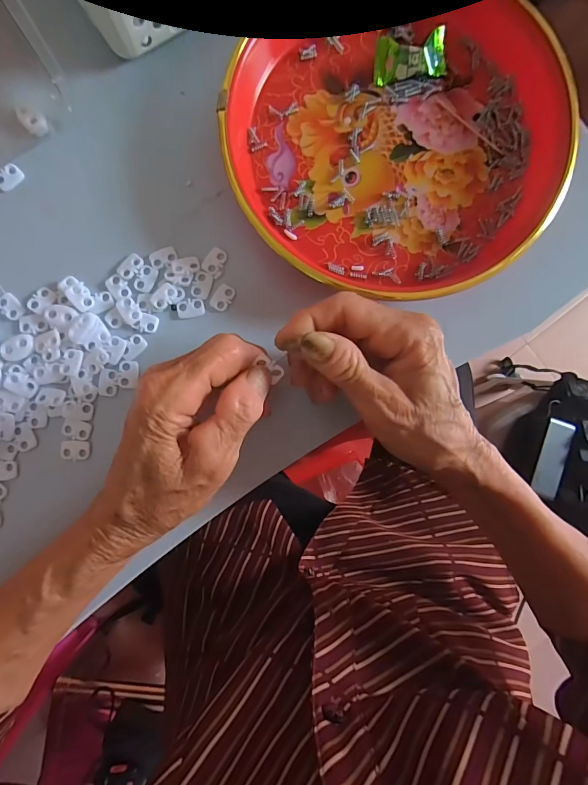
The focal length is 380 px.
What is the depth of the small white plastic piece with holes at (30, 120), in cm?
25.8
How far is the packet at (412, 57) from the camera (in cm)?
25.8
